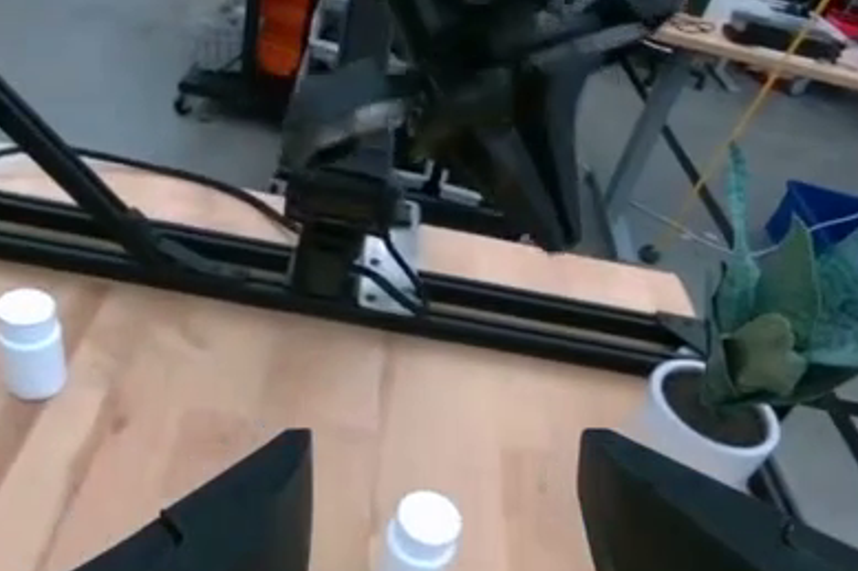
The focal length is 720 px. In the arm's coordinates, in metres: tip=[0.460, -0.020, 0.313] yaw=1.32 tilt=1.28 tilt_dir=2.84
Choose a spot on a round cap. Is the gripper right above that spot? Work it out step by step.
Round cap: at (25, 307)
Spot straight below the gripper: below the image
Error right in the image ≈ -0.205 m
Error up in the image ≈ 0.306 m
Image right, in the arm's axes = (cos(yaw), sin(yaw)) = (cos(1.32), sin(1.32)) = (0.248, 0.969)
Image up, in the arm's axes = (-sin(yaw), cos(yaw)) = (-0.969, 0.248)
Move = error right · image right + error up · image up = -0.205 · (0.248, 0.969) + 0.306 · (-0.969, 0.248) = (-0.347, -0.123) m
Target = tip + move = (0.460, -0.020) + (-0.347, -0.123) = (0.113, -0.143) m
Length of the move = √((-0.347)² + (-0.123)²) = 0.368 m
Lined up (within 0.02 m)? 0.368 ≥ 0.02, so no
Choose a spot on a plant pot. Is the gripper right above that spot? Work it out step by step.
Plant pot: at (671, 433)
Spot straight below the gripper: below the image
Error right in the image ≈ 0.243 m
Error up in the image ≈ 0.282 m
Image right, in the arm's axes = (cos(yaw), sin(yaw)) = (cos(1.32), sin(1.32)) = (0.248, 0.969)
Image up, in the arm's axes = (-sin(yaw), cos(yaw)) = (-0.969, 0.248)
Move = error right · image right + error up · image up = 0.243 · (0.248, 0.969) + 0.282 · (-0.969, 0.248) = (-0.213, 0.305) m
Target = tip + move = (0.460, -0.020) + (-0.213, 0.305) = (0.247, 0.285) m
Length of the move = √((-0.213)² + 0.305²) = 0.372 m
Lined up (within 0.02 m)? 0.372 ≥ 0.02, so no
